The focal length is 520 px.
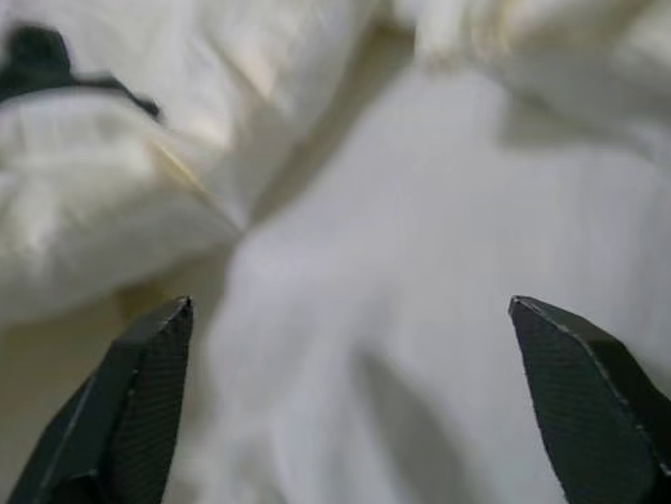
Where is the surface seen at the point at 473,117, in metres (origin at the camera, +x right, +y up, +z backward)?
(0.046, 0.046, -0.179)

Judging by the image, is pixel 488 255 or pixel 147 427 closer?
pixel 147 427

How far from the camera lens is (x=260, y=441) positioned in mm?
160

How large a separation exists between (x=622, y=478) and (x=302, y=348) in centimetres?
10.6

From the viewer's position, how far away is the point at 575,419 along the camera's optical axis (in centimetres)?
8.9

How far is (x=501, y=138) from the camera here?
0.566ft

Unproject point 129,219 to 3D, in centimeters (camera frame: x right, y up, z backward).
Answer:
(-6.4, 1.0, -15.7)

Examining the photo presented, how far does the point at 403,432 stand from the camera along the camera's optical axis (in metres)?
0.148

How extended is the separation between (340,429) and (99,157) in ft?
0.370

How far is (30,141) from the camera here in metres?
0.168

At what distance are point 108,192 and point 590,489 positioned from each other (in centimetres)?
14.0

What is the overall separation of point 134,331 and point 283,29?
122 mm

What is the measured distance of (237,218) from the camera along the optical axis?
187 millimetres

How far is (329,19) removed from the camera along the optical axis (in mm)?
172

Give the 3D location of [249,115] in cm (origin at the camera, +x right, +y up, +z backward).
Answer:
(-2.9, 4.5, -16.9)

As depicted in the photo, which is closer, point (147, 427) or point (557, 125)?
point (147, 427)

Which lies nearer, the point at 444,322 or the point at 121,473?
the point at 121,473

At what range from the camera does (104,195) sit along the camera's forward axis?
0.152 m

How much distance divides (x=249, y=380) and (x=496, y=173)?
0.344ft

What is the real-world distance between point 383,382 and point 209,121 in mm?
102

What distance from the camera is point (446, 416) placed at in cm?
14.7
